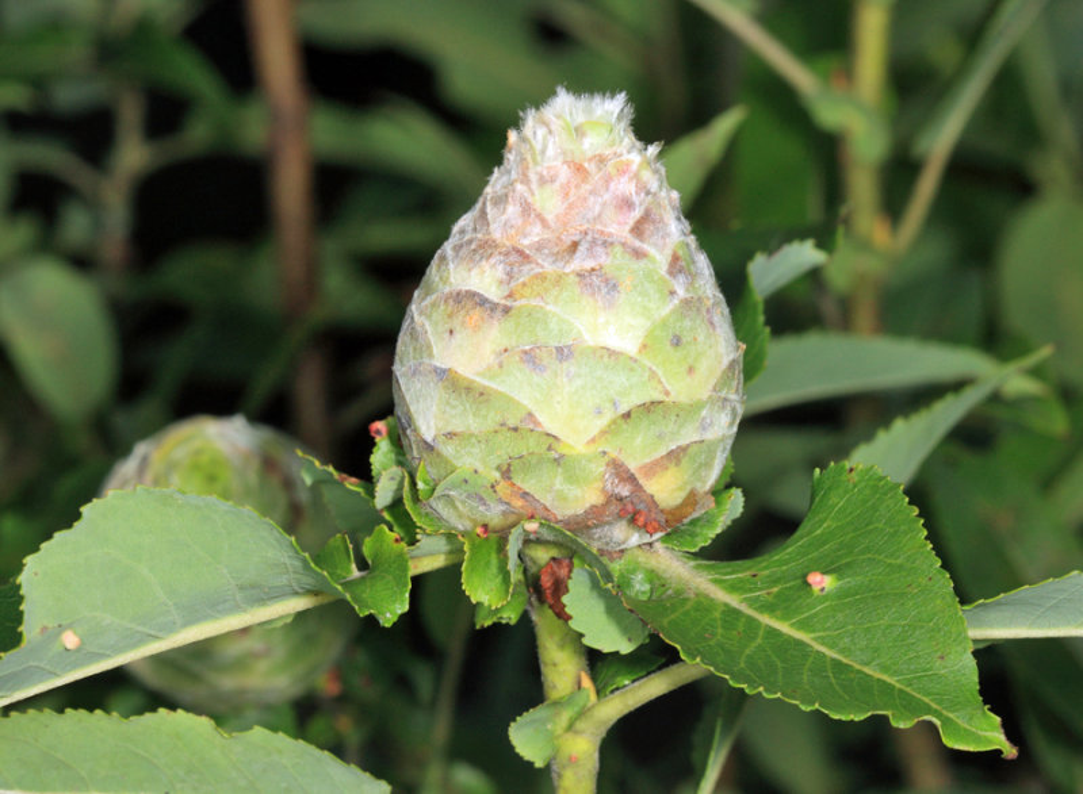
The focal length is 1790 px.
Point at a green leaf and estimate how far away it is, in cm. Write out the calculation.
Position in the image: (833, 618)
Edges: (616, 562), (971, 656)
Size in pixels = √((971 - 616)² + (656 - 562)²) = 367 px
Physical size ≈ 2.3 cm
Depth = focal length × physical size / size in pixels = 1790 × 2.3 / 367 = 11.2 cm
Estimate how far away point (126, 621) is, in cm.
11.5
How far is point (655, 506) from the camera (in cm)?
11.3
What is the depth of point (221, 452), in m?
0.157
